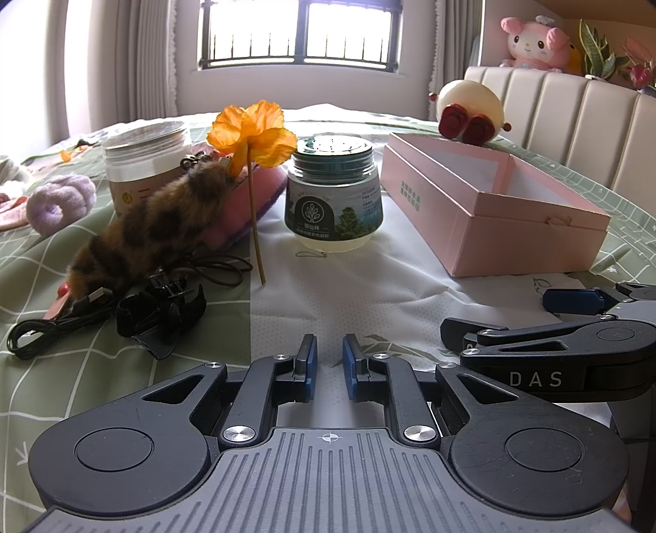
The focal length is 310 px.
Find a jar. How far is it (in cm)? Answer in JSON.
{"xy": [334, 197], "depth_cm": 21.6}
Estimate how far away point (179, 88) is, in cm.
166.3
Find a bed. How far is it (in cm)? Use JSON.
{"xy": [369, 295], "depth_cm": 19.6}
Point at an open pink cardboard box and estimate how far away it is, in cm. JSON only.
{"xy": [492, 205], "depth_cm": 18.4}
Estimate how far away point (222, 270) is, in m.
0.204
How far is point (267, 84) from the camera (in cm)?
177.3
